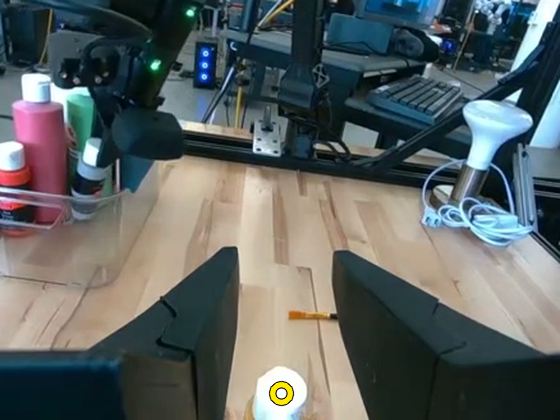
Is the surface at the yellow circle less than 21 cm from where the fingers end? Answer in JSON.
{"estimate": true}
